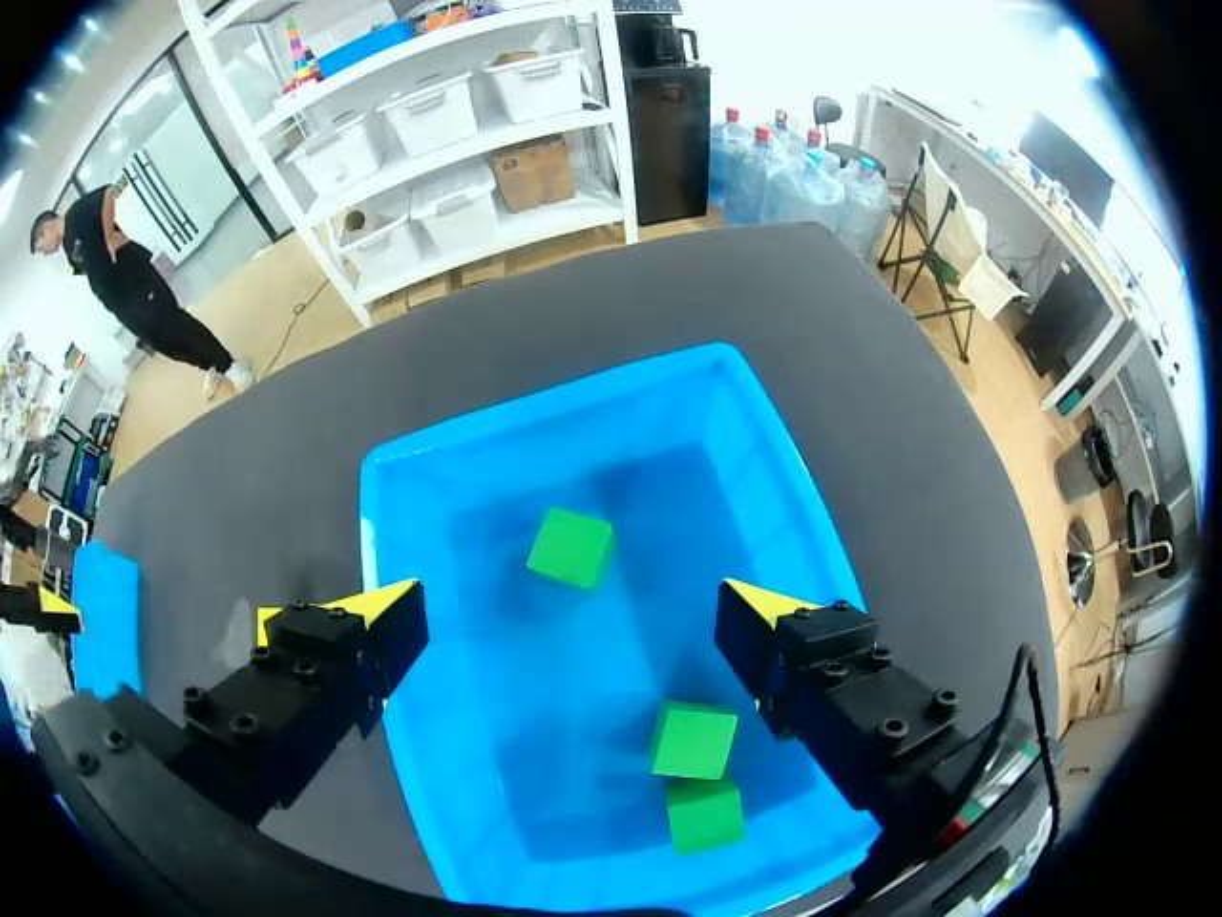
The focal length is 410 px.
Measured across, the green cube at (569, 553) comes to 3 cm.
